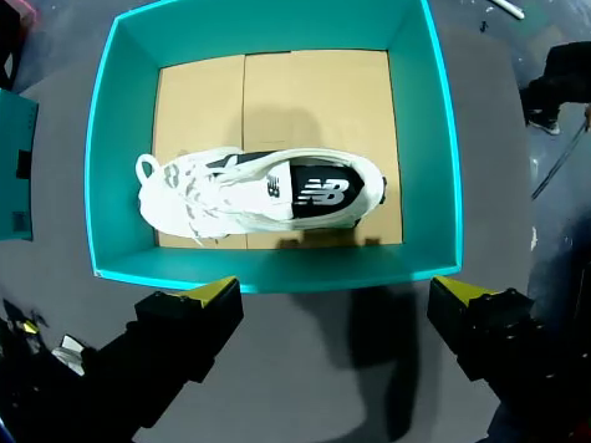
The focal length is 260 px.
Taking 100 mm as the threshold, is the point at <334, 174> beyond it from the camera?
Yes.
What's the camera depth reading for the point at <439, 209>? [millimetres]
About 231 mm.
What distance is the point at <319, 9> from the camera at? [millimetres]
About 228 mm.
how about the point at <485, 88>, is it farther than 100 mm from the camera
Yes.
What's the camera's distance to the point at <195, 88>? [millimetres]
About 330 mm.
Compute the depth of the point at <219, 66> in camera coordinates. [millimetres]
About 325 mm.
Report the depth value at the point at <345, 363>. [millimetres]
About 363 mm.
